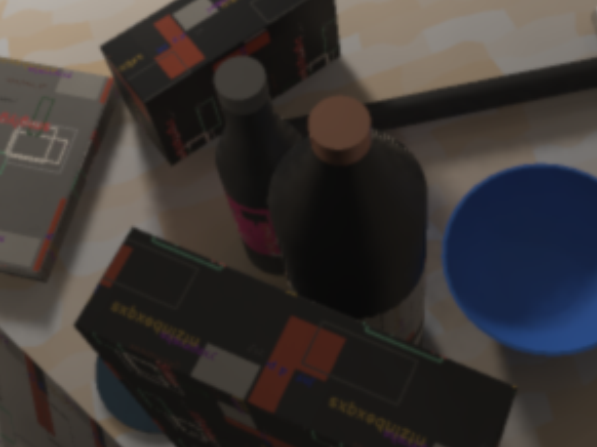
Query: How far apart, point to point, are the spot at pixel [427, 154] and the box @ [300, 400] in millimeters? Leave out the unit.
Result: 410
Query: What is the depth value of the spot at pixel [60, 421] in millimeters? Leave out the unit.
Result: 597
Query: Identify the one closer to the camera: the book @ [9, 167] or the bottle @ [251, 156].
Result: bottle
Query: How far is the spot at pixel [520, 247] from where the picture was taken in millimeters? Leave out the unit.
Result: 807
